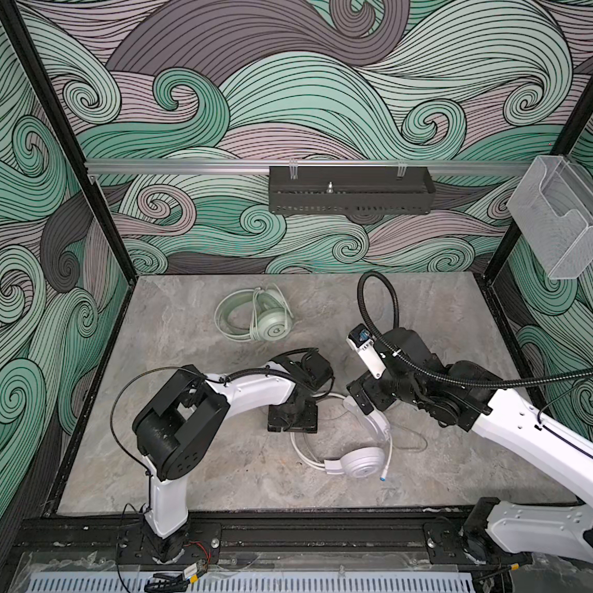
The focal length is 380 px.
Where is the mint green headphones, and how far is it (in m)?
(257, 314), 1.036 m
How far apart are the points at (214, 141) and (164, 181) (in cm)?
19.0
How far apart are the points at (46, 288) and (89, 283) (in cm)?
18.0
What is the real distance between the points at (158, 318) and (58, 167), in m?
0.47
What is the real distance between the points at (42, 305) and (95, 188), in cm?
36.6
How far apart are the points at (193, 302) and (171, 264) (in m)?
0.19
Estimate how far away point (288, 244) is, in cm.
120.3
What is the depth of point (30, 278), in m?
0.81
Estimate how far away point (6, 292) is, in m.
0.74
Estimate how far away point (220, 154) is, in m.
0.97
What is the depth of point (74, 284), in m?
0.98
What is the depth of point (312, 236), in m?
1.19
